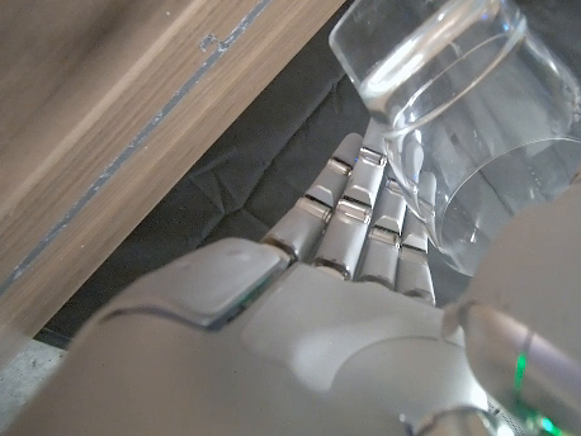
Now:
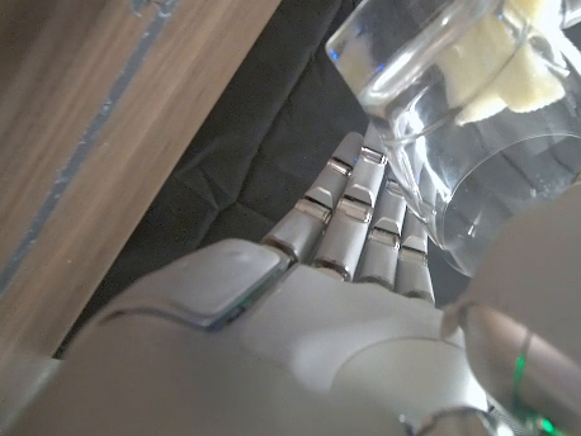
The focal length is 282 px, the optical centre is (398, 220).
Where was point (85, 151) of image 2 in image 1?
[130, 152]
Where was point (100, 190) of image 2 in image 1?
[129, 185]
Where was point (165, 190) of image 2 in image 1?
[177, 188]
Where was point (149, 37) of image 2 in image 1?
[205, 66]
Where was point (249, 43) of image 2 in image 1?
[279, 69]
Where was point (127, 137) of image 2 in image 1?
[164, 142]
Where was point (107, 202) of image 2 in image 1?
[130, 195]
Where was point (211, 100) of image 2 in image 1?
[236, 113]
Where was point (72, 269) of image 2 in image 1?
[83, 253]
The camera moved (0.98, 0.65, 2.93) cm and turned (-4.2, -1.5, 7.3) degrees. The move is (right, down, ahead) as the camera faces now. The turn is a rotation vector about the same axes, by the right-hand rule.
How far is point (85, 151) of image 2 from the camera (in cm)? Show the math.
In image 1: (130, 152)
Lens distortion: small
With the camera's turn undone = (130, 152) rotated by (4.2, 1.5, -7.3) degrees = (132, 166)
Parallax in x = 132 - 85 = 47 px
Pixels from centre = 132 - 398 = -266 px
Depth = (focal length · move right - pixels from centre · move ahead) / parallax = (282 · 0.98 - (-266) · 2.93) / 47 = (276.36 - (-779.38)) / 47 = 1055.74 / 47 = 22.5 cm
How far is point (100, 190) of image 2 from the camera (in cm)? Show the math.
In image 1: (129, 185)
Lens distortion: small
With the camera's turn undone = (129, 185) rotated by (4.2, 1.5, -7.3) degrees = (137, 199)
Parallax in x = 137 - 100 = 37 px
Pixels from centre = 137 - 398 = -261 px
Depth = (focal length · move right - pixels from centre · move ahead) / parallax = (282 · 0.98 - (-261) · 2.93) / 37 = (276.36 - (-764.73)) / 37 = 1041.09 / 37 = 28.1 cm
